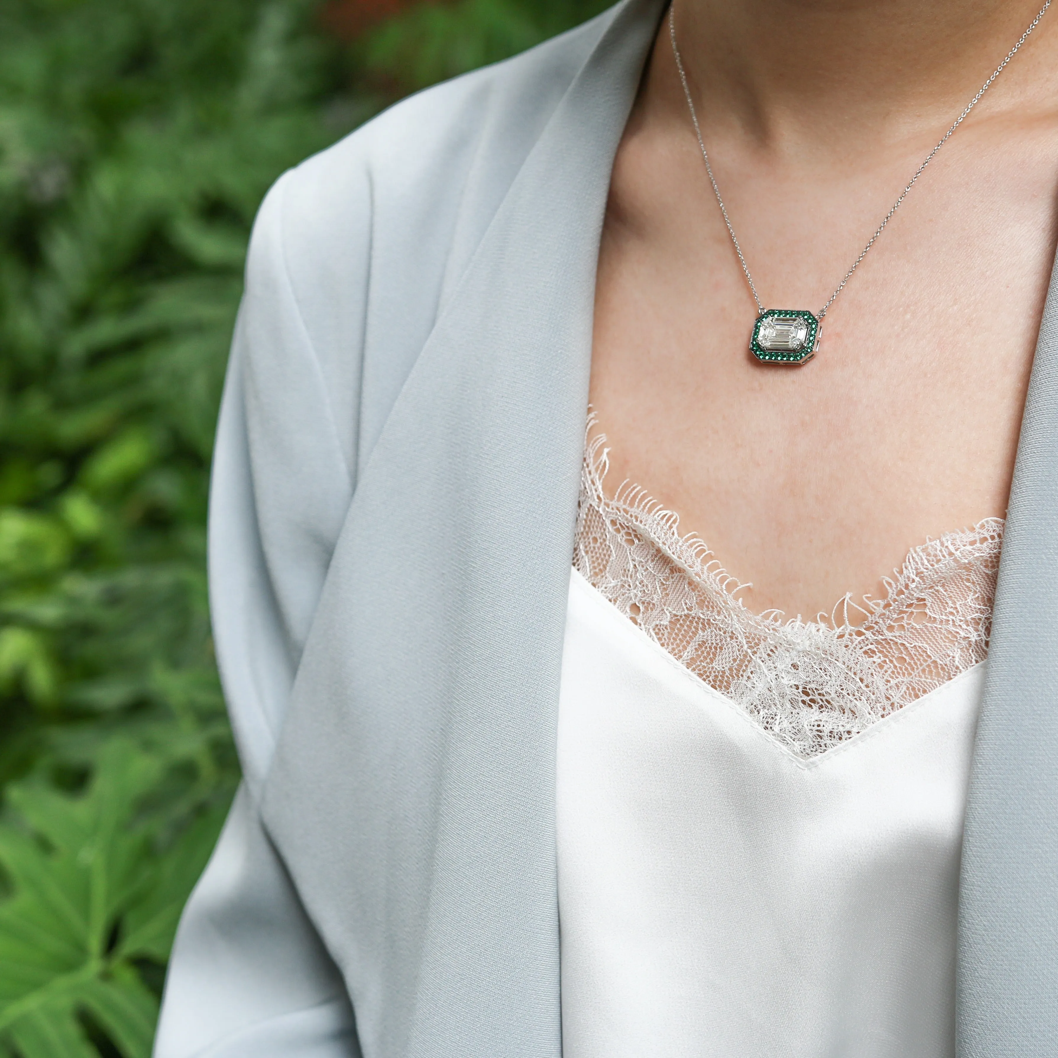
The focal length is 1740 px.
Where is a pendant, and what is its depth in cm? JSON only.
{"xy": [785, 336], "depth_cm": 56.9}
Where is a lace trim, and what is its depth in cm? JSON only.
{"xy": [773, 648], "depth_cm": 54.2}
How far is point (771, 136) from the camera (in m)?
0.59
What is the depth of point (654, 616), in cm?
56.5
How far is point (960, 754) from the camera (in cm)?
50.9
